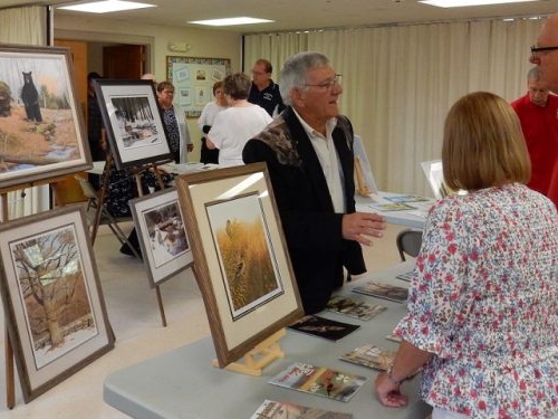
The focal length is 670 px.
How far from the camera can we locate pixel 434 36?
8358 mm

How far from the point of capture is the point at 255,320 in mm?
1494

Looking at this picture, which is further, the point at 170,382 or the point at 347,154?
the point at 347,154

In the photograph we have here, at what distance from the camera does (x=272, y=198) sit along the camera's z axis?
1668mm

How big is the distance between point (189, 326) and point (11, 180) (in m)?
1.79

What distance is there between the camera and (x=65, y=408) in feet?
10.1

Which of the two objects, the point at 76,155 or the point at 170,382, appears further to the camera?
the point at 76,155

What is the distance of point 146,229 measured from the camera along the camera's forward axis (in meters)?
3.61

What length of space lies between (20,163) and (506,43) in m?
6.39

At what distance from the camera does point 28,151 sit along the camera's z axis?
113 inches

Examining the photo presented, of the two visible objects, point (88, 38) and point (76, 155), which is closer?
point (76, 155)

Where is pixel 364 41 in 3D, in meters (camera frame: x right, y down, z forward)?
(1.15, -2.25, 9.03)

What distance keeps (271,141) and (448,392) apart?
1.00m

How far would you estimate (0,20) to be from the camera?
308 inches

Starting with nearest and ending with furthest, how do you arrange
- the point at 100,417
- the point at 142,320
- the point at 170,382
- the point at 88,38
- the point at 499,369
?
1. the point at 499,369
2. the point at 170,382
3. the point at 100,417
4. the point at 142,320
5. the point at 88,38

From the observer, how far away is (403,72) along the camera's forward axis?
8716mm

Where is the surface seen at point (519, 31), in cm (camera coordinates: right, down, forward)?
(276, -204, 758)

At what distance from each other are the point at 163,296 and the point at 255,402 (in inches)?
142

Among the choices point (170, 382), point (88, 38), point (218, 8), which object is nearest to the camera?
point (170, 382)

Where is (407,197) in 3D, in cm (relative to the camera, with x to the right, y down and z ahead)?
(74, -7, 382)

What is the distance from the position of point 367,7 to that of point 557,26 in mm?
5608

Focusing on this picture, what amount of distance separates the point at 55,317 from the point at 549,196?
2083 millimetres

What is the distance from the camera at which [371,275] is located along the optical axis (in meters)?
2.37
